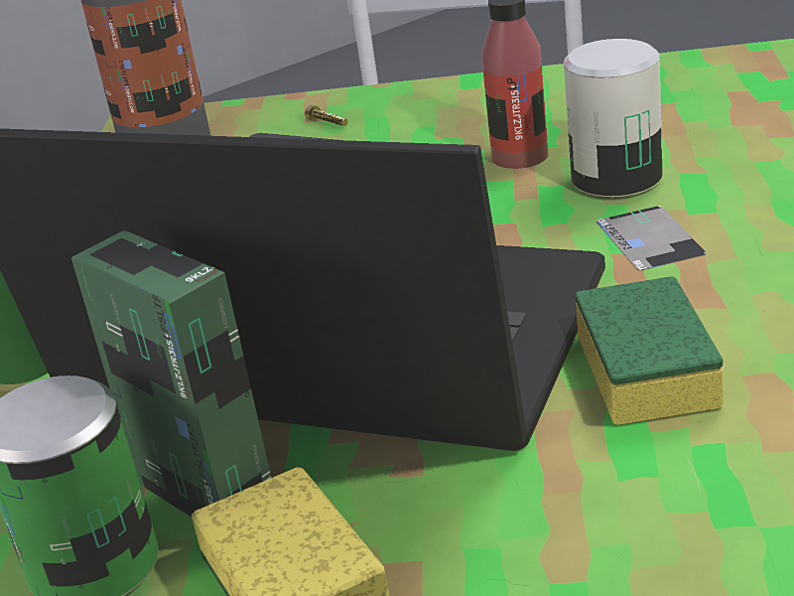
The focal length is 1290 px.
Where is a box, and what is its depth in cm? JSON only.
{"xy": [174, 370], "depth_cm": 68.5}
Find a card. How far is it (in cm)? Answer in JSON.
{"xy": [650, 237], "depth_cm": 97.1}
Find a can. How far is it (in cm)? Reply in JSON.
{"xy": [72, 490], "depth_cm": 66.0}
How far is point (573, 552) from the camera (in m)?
0.69
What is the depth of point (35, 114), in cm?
356.1
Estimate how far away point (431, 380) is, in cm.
75.6
